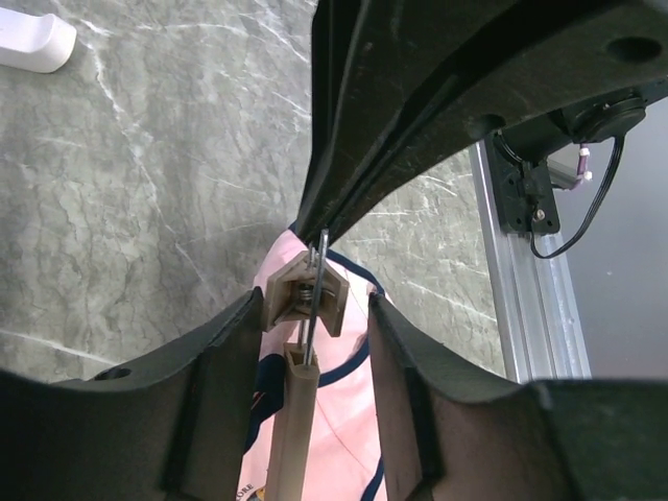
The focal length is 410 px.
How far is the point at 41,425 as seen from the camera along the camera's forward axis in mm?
41

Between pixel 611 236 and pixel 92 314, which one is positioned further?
pixel 611 236

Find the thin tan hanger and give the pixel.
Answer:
(290,416)

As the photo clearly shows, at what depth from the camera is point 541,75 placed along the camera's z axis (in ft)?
0.238

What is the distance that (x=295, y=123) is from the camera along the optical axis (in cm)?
33.6

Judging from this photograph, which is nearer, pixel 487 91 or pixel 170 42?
pixel 487 91

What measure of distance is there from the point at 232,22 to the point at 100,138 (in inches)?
5.93

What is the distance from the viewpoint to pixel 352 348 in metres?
0.300

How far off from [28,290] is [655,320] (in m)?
0.563

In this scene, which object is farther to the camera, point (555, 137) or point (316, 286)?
point (555, 137)

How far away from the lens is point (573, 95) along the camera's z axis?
76mm

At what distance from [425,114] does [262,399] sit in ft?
0.376

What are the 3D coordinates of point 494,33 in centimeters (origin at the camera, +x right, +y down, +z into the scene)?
(2.9, -3.9, 7.2)

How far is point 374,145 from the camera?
0.103 metres

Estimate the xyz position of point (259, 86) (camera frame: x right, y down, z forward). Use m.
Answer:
(-0.060, -0.137, 0.333)

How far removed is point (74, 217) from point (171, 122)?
9.5 cm

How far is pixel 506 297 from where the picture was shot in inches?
14.49

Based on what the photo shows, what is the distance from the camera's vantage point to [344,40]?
0.366 ft
